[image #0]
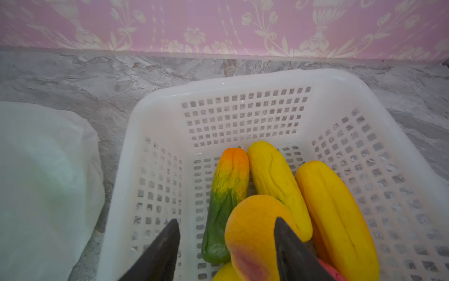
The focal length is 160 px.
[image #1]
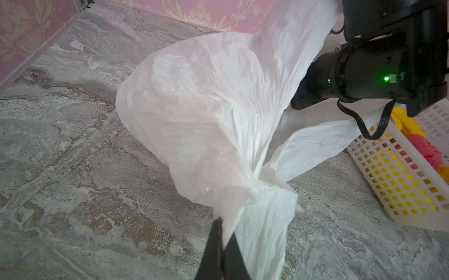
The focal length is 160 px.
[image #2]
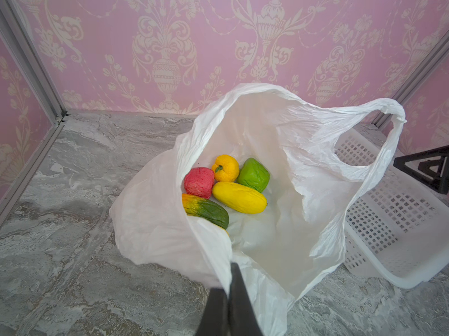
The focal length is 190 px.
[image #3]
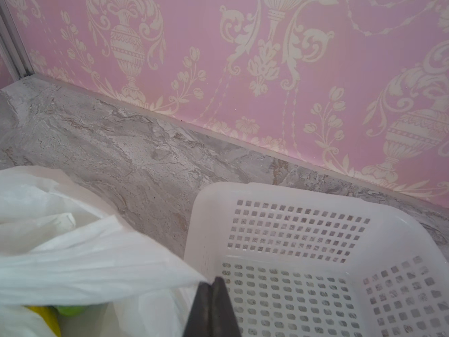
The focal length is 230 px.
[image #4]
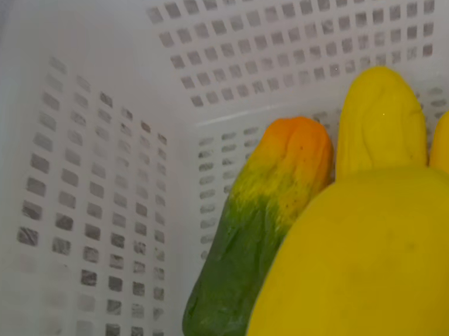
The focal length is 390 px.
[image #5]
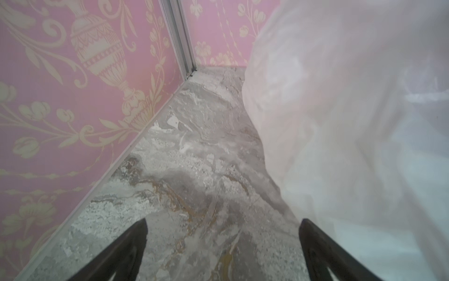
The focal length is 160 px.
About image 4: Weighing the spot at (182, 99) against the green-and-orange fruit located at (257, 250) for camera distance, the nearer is the green-and-orange fruit located at (257, 250).
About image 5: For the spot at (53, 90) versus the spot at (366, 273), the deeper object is the spot at (53, 90).
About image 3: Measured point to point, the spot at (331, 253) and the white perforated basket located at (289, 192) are 4.4 inches apart.
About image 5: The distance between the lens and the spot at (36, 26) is 7.4 inches.
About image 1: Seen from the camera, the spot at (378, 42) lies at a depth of 5.6 inches.
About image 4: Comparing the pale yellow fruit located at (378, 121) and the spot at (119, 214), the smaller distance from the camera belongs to the pale yellow fruit located at (378, 121).
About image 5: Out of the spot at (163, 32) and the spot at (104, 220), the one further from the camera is the spot at (163, 32).
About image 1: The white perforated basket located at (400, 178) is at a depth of 10.0 inches.
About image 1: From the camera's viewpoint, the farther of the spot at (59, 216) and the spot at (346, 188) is the spot at (346, 188).
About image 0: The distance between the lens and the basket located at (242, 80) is 7.6 inches.
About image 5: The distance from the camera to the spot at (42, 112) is 8.0 inches.
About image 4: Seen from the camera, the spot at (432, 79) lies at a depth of 9.6 inches.
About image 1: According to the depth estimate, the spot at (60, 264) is 6.3 inches from the camera.
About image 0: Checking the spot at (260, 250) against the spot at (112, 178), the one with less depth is the spot at (260, 250).
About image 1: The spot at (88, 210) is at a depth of 7.4 inches.
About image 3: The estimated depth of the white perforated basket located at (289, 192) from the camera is 10.9 inches.
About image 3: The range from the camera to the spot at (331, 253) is 12.5 inches.
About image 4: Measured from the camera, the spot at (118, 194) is 9.1 inches away.
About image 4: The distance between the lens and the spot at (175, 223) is 10.1 inches.
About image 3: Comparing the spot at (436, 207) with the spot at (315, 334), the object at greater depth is the spot at (436, 207).
